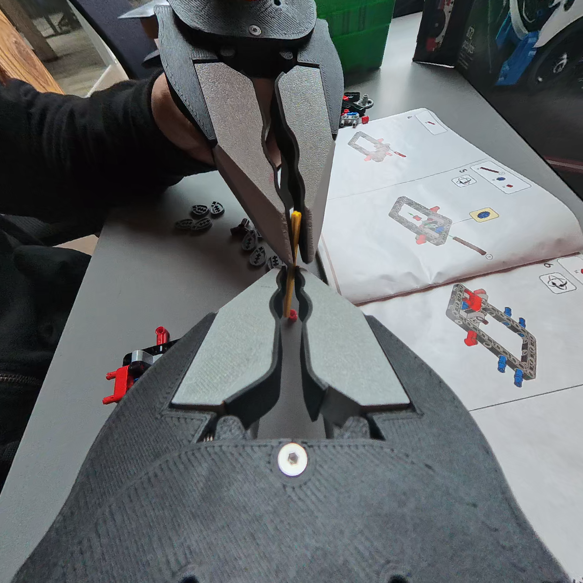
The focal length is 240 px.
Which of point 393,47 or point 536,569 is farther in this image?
point 393,47

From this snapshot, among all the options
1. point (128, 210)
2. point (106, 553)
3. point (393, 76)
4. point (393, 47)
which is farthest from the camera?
point (393, 47)

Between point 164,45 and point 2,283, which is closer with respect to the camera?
point 164,45

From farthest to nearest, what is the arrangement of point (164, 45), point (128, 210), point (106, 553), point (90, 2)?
point (90, 2), point (128, 210), point (164, 45), point (106, 553)

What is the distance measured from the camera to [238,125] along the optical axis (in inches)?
4.51

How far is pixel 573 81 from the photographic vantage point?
0.215 meters

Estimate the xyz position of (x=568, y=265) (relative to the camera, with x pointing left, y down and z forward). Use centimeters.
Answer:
(-20.6, -2.0, 18.2)

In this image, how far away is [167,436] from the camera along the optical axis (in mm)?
57

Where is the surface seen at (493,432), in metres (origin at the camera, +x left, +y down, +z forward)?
(-0.114, 0.080, 0.138)

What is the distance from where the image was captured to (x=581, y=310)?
0.538 ft

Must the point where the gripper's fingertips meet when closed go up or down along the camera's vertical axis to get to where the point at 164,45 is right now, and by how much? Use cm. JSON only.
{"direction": "up", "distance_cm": 9.8}

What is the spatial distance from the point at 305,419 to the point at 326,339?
99 mm

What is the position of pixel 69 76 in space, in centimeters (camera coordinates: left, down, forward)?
(282.6, -273.4, 310.8)

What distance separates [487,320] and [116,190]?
0.381m

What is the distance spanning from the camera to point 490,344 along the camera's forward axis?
162mm

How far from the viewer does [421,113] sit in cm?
31.8

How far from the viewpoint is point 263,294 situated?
0.107 meters

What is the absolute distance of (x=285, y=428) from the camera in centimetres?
15.7

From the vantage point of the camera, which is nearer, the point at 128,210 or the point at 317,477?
the point at 317,477

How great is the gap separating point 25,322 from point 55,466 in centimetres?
14.7

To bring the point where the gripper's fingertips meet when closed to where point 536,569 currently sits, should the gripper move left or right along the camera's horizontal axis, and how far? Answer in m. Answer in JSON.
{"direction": "right", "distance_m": 0.041}

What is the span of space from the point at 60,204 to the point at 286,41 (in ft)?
1.027

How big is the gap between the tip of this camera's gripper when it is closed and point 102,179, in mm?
260

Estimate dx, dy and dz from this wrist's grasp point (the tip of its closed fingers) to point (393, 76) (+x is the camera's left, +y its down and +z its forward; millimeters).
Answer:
(-160, -324, 232)

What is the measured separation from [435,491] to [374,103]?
1.452 ft

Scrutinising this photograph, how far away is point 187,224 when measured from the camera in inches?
10.67

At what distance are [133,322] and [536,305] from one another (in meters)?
0.315
